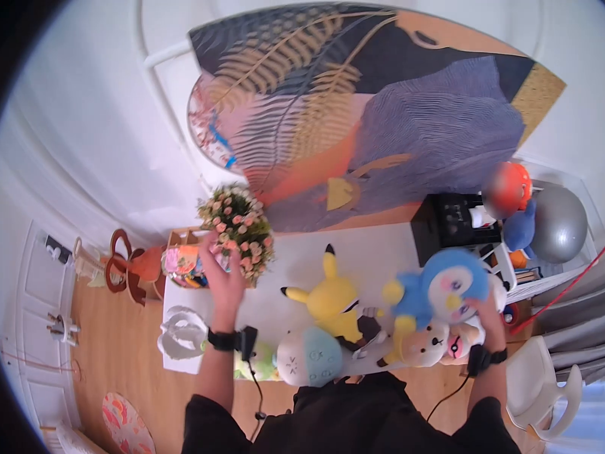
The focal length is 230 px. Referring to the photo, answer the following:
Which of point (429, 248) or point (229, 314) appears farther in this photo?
point (429, 248)

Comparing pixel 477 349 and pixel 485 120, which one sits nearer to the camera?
pixel 477 349

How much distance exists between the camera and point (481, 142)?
454mm

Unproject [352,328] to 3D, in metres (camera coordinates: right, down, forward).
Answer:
(0.144, 0.303, 0.640)

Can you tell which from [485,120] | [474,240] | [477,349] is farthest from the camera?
[474,240]

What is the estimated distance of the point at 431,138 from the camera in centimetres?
46.5

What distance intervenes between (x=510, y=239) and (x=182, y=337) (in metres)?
1.331

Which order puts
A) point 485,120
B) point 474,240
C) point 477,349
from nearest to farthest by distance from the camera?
1. point 477,349
2. point 485,120
3. point 474,240

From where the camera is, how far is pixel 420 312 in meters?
0.411

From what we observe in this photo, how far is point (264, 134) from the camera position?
44.7 centimetres

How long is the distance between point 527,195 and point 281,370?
130.1 centimetres

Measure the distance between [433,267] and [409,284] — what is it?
60 mm

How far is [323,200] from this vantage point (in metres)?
0.714

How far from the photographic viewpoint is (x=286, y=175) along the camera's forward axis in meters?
0.583

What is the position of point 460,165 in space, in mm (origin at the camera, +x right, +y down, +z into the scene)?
(458, -191, 557)

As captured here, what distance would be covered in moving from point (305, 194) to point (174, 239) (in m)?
0.541

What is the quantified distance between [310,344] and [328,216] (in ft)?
1.431

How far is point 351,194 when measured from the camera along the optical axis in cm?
69.8

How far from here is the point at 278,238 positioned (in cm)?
82.8

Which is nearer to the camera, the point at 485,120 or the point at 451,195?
the point at 485,120

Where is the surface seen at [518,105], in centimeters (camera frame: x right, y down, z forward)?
(49.0, -30.6, 31.2)

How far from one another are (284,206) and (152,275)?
130.3cm

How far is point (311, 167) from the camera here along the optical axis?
0.563 m
